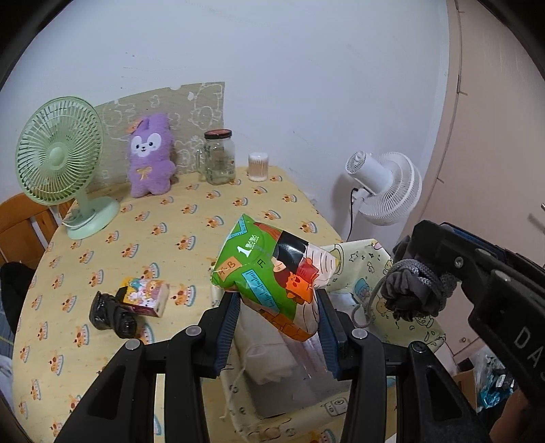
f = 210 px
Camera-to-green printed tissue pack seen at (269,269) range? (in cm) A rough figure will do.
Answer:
around 11 centimeters
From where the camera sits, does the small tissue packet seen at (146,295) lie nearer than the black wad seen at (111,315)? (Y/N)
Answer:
N
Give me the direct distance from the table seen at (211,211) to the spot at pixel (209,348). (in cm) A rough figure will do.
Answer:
around 39 centimeters
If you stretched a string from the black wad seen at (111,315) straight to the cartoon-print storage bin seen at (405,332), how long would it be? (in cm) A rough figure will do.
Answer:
around 33 centimeters
